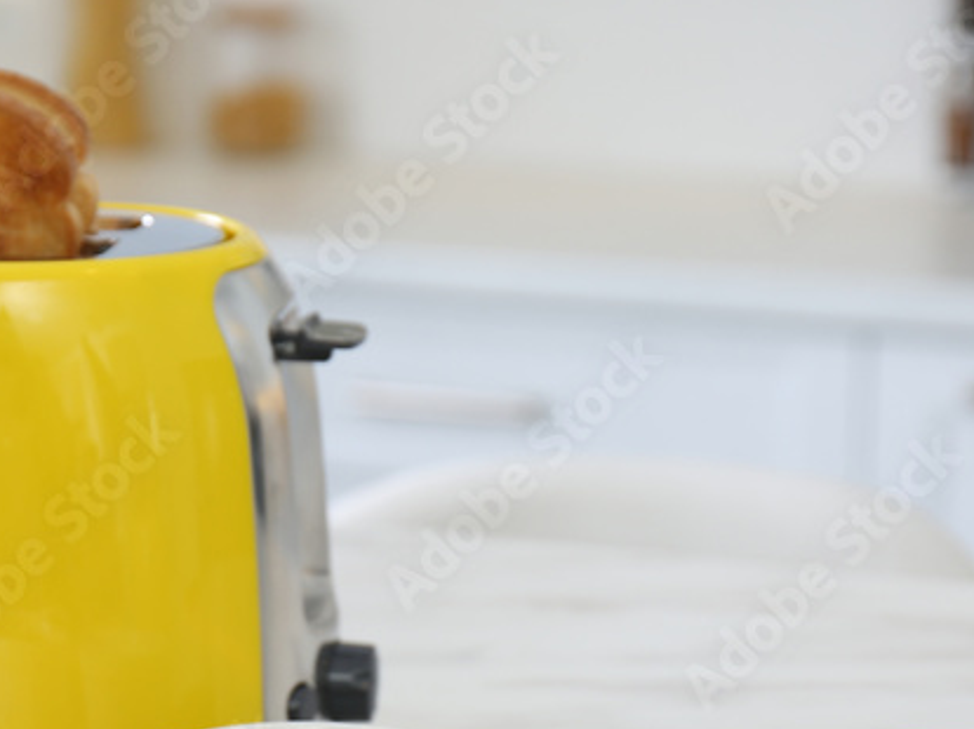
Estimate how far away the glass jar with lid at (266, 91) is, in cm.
314.1
